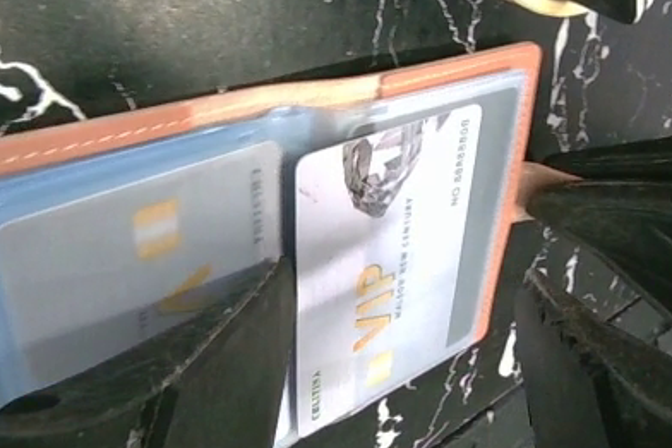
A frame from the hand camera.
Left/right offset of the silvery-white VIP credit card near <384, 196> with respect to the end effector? 0.4 cm to the left
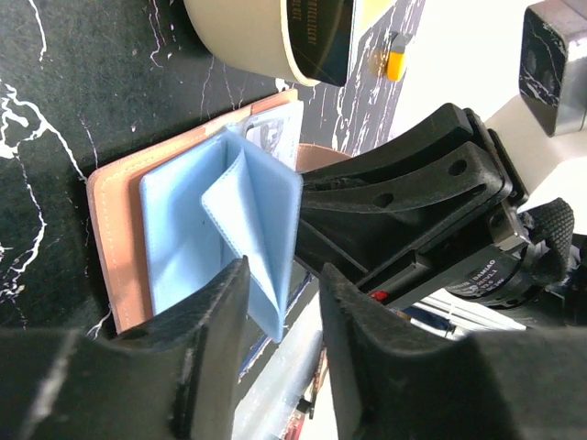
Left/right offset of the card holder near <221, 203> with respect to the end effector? 2.4 cm to the left
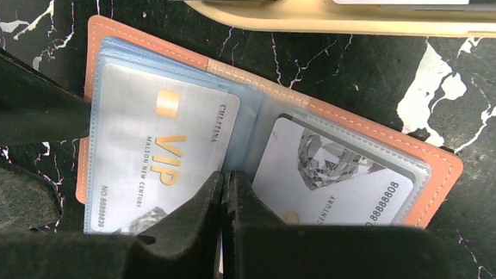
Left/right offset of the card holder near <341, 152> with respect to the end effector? 4.4 cm to the right
